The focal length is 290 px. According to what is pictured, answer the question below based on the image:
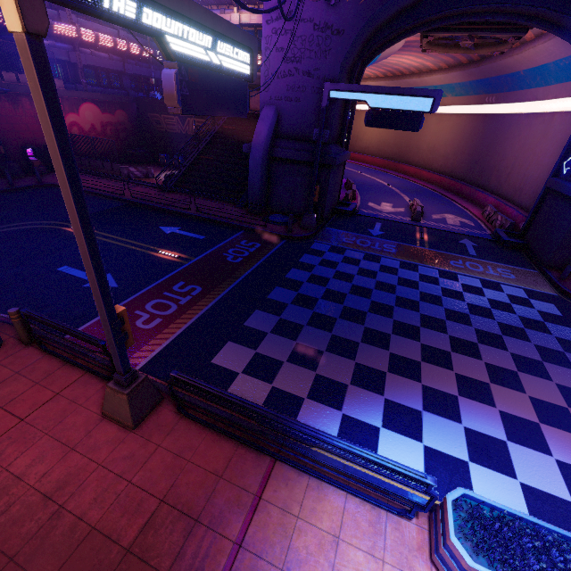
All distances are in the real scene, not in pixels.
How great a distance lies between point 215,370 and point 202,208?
42.3ft

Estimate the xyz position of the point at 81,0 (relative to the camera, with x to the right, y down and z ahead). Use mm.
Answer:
(-2410, -3370, 3375)

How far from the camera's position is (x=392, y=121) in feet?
44.2

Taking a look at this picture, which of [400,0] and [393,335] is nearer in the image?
[393,335]

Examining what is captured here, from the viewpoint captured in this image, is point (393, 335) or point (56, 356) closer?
point (56, 356)

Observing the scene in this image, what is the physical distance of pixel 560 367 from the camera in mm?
8836

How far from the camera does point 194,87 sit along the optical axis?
17.3 ft

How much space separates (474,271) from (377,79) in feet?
124

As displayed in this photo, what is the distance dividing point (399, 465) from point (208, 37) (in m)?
8.16

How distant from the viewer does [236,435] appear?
5.80m

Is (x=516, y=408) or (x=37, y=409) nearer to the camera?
(x=37, y=409)

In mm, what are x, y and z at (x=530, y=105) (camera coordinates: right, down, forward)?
(19864, -14581, 23156)

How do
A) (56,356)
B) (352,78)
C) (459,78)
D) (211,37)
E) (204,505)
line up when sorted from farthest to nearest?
(459,78), (352,78), (56,356), (211,37), (204,505)

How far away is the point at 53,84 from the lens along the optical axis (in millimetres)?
3334

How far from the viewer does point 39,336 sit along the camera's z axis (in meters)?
7.79

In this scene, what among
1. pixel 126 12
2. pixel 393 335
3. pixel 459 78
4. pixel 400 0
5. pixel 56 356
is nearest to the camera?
pixel 126 12

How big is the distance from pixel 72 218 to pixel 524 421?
1030 centimetres

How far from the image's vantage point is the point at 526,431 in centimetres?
679

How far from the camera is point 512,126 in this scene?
80.7 ft

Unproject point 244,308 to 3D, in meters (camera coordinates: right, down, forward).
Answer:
(-1.43, 0.80, 10.05)

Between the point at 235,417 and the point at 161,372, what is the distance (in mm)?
2465

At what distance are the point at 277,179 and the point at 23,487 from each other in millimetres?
17568

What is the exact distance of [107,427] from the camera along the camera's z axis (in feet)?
19.0
